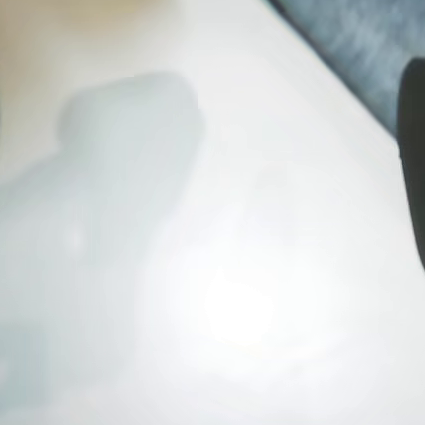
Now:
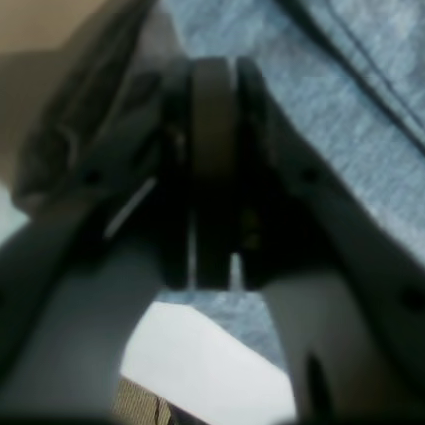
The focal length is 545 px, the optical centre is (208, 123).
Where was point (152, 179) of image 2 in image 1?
on the gripper
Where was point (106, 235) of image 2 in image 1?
on the gripper
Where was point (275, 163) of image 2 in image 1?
on the gripper
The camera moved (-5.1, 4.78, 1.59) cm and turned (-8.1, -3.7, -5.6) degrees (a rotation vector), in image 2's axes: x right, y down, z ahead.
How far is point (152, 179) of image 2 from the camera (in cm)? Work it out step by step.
Match in image 1: it moves with the camera, so can't triangulate
Depth by eye ~ 8.9 cm
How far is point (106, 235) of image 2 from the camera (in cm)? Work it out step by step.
Match in image 1: it moves with the camera, so can't triangulate
Depth by eye ~ 7.8 cm
